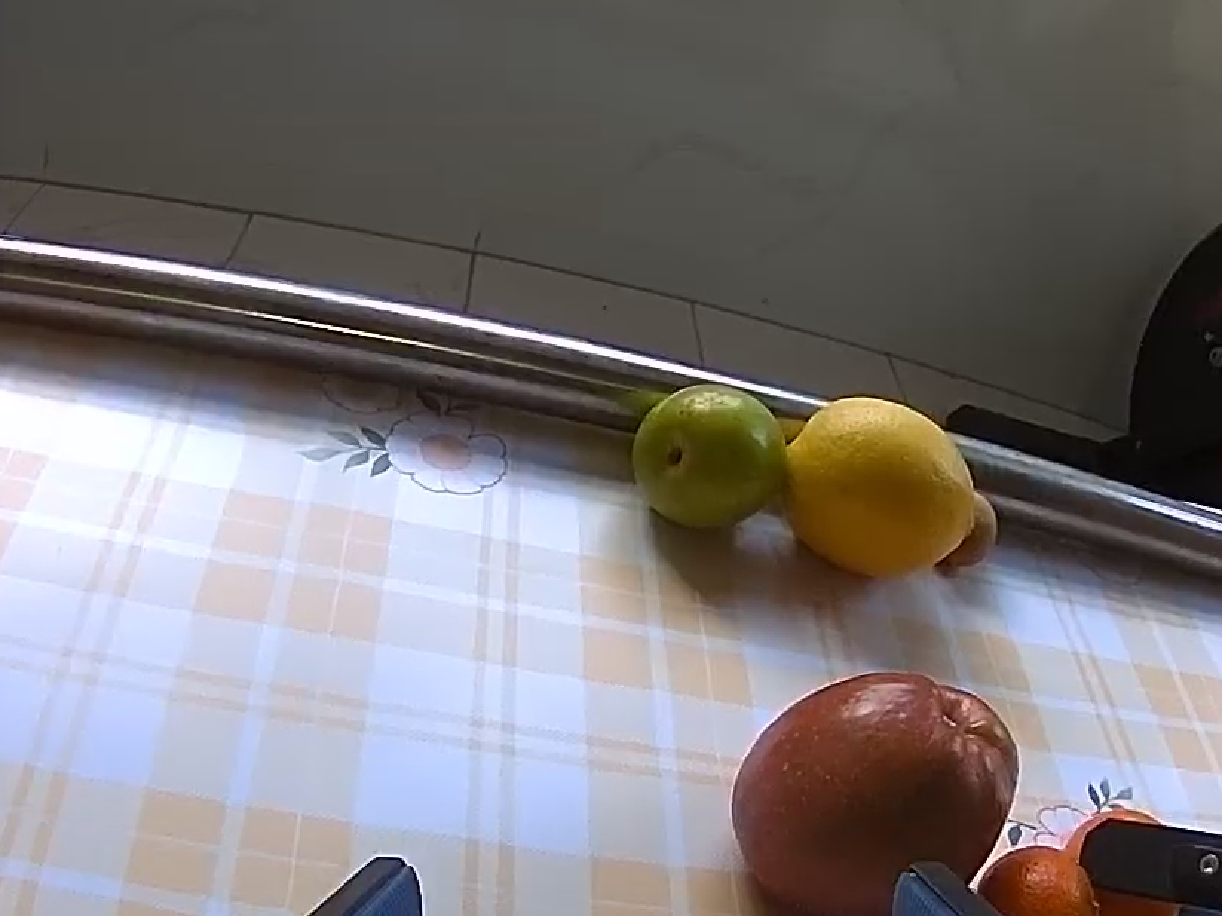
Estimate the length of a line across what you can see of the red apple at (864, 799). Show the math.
True size ≈ 7.0 cm
Endpoints: (745, 864), (1005, 724)
Apparent size = √((1005 - 745)² + (864 - 724)²) = 295 px
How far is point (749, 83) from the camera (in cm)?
124.4
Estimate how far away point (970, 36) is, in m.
1.196
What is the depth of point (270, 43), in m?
1.153
